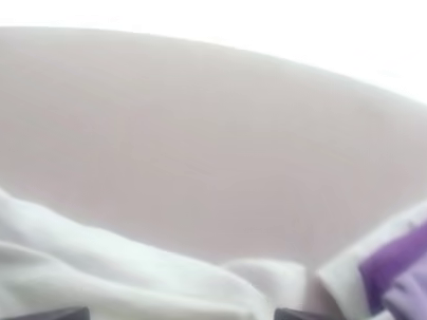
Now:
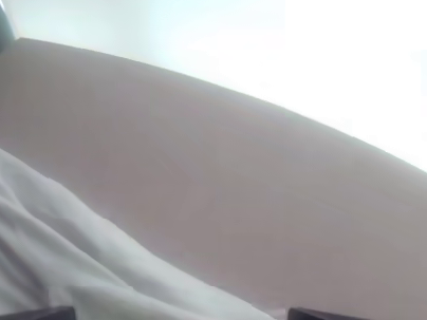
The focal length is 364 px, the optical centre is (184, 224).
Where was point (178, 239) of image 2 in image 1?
[4, 166]
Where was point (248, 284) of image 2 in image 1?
[65, 189]
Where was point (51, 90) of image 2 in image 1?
out of view
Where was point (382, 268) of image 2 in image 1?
[200, 144]
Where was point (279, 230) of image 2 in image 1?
[91, 133]
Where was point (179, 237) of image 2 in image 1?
[5, 164]
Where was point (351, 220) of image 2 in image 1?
[163, 106]
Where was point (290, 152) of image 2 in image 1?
[103, 61]
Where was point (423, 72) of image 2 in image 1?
out of view
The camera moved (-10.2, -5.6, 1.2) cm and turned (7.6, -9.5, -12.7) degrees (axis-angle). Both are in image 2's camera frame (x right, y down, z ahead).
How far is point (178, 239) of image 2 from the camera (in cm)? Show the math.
Same point in image 1: (4, 166)
Lens distortion: too large to triangulate
Estimated depth ~ 33.7 cm
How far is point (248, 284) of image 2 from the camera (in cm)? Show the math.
Same point in image 1: (65, 189)
Lens distortion: too large to triangulate
Estimated depth ~ 30.3 cm
